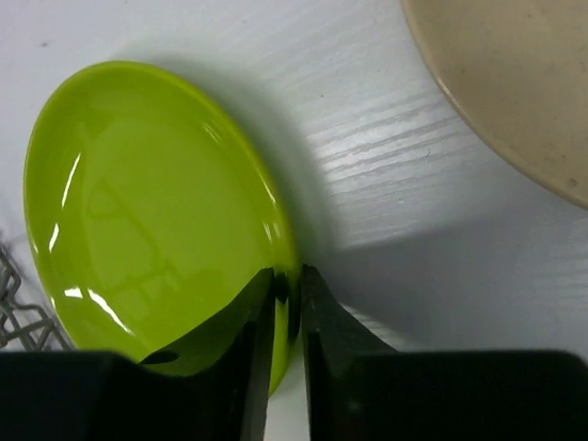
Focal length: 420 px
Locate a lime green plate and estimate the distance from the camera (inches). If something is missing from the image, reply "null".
(154, 208), 7 inches
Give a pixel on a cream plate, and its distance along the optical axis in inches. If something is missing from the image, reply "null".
(526, 69), 4 inches
